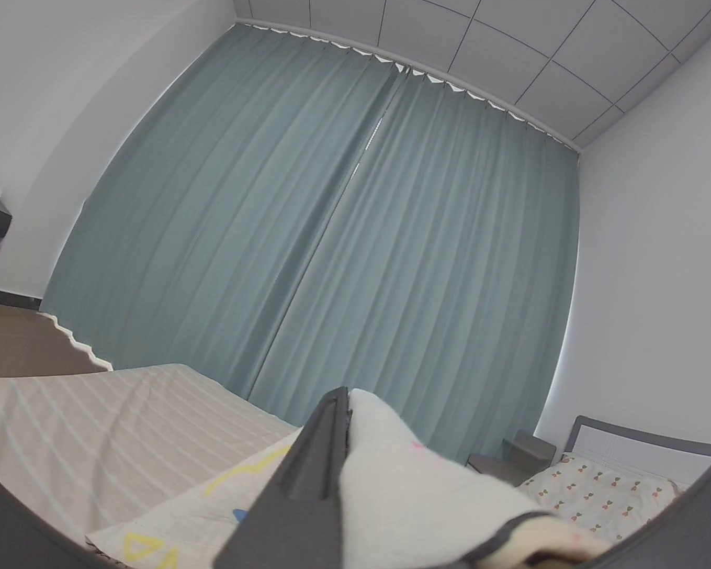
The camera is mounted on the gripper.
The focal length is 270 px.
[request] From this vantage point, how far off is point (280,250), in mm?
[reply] 1423 mm.
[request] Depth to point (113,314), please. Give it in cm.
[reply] 127.8 cm.
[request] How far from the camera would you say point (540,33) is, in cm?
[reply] 106.6 cm.
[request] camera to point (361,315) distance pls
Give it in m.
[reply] 1.417 m.
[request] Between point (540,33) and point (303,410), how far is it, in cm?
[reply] 264.9 cm.
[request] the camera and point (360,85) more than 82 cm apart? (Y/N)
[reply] Y.
